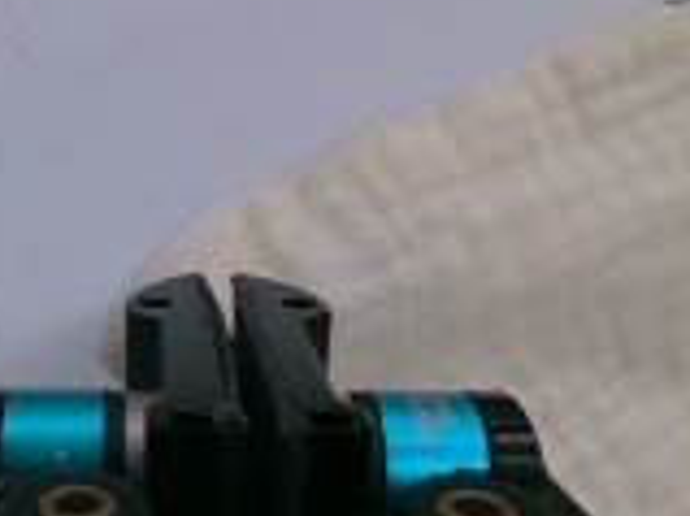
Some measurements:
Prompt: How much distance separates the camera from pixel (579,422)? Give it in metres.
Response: Roughly 0.179 metres.

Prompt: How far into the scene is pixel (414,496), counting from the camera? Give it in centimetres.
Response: Its depth is about 7.6 centimetres.

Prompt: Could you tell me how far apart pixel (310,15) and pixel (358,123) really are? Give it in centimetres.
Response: About 3.6 centimetres apart.

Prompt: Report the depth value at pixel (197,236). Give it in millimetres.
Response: Roughly 177 millimetres from the viewpoint.

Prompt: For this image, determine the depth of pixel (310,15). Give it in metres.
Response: About 0.233 metres.

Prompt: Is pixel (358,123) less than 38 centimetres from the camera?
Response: Yes.

